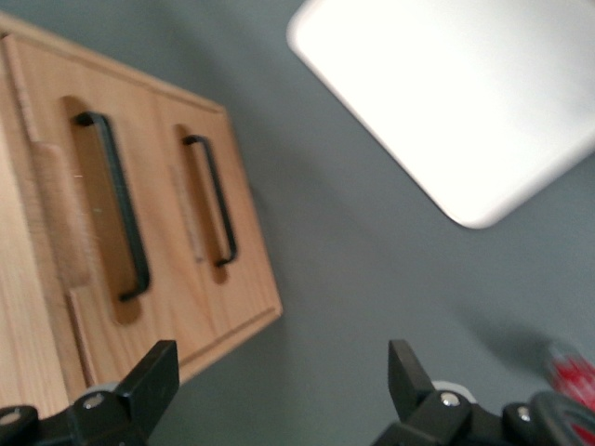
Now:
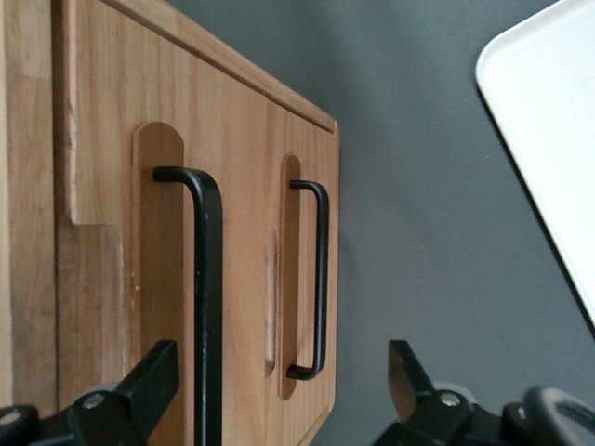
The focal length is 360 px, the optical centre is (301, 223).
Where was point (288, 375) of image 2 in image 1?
[218, 268]
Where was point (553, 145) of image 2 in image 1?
[354, 74]
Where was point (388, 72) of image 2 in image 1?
[245, 63]
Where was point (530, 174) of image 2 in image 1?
[347, 97]
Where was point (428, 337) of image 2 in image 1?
[325, 233]
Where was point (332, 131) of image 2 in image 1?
[218, 112]
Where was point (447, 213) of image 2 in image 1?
[309, 142]
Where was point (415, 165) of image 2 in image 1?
[280, 118]
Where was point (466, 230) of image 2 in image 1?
[324, 149]
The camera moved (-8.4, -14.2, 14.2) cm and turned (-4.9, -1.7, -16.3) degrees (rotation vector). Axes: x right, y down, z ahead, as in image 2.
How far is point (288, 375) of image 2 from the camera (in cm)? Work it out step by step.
In image 1: (218, 268)
Lens distortion: small
Without the rotation = (218, 268) rotated by (4.9, 1.7, 16.3) degrees = (225, 214)
Parallax in y = 214 - 375 = -161 px
Pixels from centre = 214 - 223 = -9 px
Depth = (focal length * move down - pixels from centre * move ahead) / parallax = (360 * (-14.2) - (-9) * 14.2) / (-161) = (-5112 - (-127.8)) / (-161) = -4984.2 / (-161) = 31.0 cm
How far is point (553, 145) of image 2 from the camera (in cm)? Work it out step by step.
In image 1: (354, 74)
Lens distortion: small
Without the rotation = (354, 74) rotated by (4.9, 1.7, 16.3) degrees = (413, 60)
Parallax in x = 413 - 553 = -140 px
Pixels from centre = 413 - 301 = 112 px
Depth = (focal length * move right - pixels from centre * move ahead) / parallax = (360 * (-8.4) - 112 * 14.2) / (-140) = (-3024 - 1590.4) / (-140) = -4614.4 / (-140) = 33.0 cm
